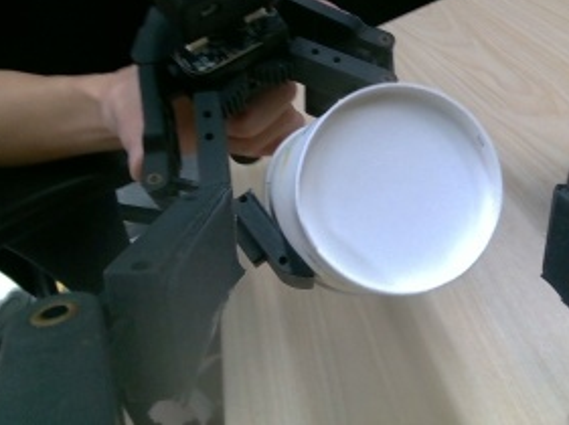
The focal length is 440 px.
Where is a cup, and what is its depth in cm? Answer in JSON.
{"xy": [383, 177], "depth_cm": 11.1}
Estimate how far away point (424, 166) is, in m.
0.113
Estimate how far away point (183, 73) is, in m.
0.179
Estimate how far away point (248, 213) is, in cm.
15.6
